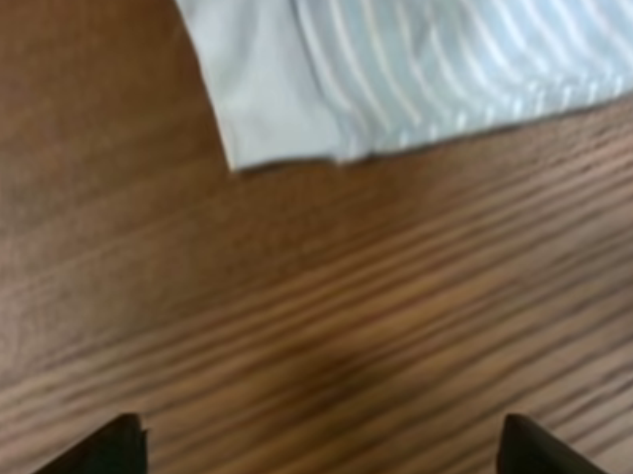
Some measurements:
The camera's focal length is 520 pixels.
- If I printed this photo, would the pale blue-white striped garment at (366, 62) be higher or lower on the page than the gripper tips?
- Higher.
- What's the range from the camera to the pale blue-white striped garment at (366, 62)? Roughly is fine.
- About 0.17 metres.
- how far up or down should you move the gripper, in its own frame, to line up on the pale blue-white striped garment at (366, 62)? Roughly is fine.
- Up: 0.06 metres.
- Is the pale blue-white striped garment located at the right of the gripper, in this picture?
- Yes
